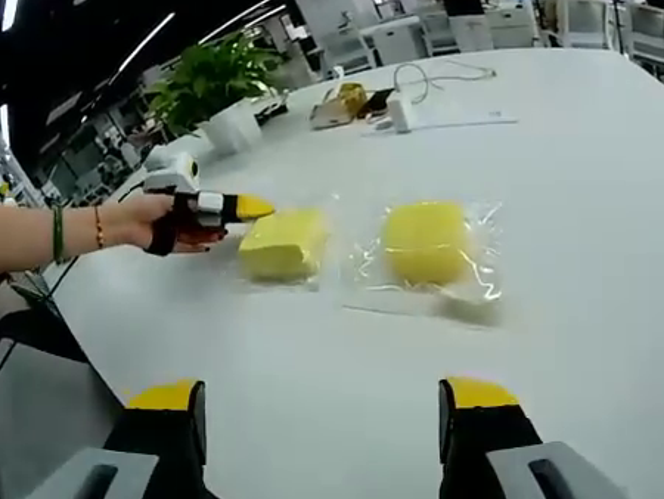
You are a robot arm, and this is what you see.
Prompt: If a scanner read this picture from top to bottom, which of the plastic-wrapped yellow block located at (284,245) or the potted plant would get scanned first?
Response: the potted plant

Prompt: Would the potted plant take up less of the picture if it were relocated to the plastic-wrapped yellow block located at (284,245)'s position?
Response: no

Prompt: If a sonar at the camera pinged, whose echo would come back first, the potted plant or the plastic-wrapped yellow block located at (284,245)?
Response: the plastic-wrapped yellow block

Prompt: In an unaltered print of this photo, which half, left or right, should you tell a friend to check for the potted plant?
Response: left

Prompt: To centre the potted plant in a zoomed-in view, which direction should the image itself be dragged, left or right?
Response: right

